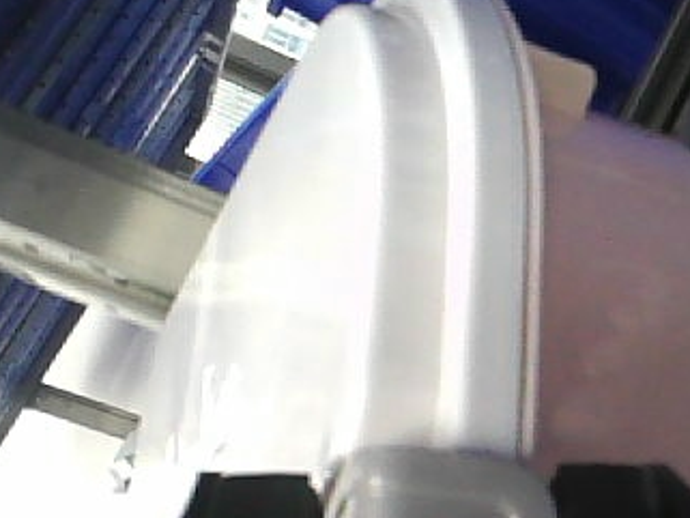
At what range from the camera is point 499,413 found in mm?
109

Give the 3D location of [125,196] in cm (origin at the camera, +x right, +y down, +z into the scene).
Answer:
(-10.2, -2.9, 50.8)

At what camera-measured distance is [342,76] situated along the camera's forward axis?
14.9 centimetres

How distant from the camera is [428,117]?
12.6 cm

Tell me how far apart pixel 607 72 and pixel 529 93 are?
679mm

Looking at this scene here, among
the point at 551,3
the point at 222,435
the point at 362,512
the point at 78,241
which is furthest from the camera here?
the point at 551,3

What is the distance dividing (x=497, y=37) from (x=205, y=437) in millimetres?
85

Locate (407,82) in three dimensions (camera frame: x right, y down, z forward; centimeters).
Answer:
(0.8, -2.2, 13.2)

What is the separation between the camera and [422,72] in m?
0.13

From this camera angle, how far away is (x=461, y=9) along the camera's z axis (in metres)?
0.14

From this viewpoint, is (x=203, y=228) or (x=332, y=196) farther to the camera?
(x=203, y=228)

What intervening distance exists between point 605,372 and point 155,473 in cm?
11.5

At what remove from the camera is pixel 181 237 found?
51.1cm

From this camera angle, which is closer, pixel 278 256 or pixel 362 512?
pixel 362 512

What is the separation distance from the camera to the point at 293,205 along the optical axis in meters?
0.16

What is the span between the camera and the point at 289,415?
135 millimetres

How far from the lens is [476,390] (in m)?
0.11

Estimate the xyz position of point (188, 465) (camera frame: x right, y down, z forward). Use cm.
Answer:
(-2.7, 3.6, 19.0)

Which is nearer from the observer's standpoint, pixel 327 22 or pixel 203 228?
pixel 327 22

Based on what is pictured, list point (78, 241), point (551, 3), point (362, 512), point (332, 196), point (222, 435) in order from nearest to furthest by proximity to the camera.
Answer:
point (362, 512), point (332, 196), point (222, 435), point (78, 241), point (551, 3)

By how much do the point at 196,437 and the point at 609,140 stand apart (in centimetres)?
8.8

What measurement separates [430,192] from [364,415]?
0.03m

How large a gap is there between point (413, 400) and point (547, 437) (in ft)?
0.07
